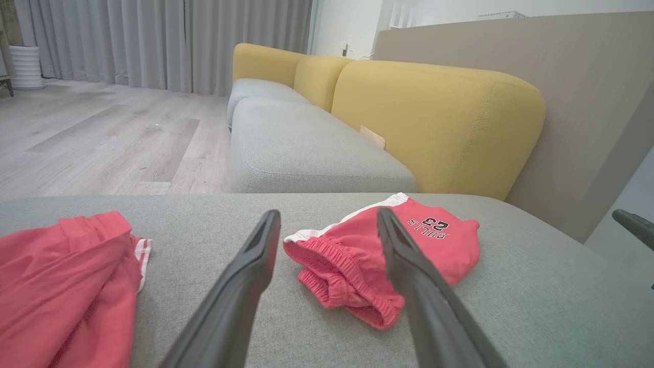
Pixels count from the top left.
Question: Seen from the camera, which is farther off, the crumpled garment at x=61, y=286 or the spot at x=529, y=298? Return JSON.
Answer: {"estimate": "spot at x=529, y=298"}

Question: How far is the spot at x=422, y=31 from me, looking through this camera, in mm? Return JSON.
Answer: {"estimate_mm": 1304}

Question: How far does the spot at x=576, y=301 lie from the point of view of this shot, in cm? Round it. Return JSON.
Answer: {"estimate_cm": 32}

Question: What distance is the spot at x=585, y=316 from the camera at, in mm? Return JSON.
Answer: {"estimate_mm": 302}

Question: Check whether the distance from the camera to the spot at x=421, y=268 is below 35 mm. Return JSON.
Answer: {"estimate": false}

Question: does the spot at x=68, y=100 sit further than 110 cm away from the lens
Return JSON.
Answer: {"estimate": true}

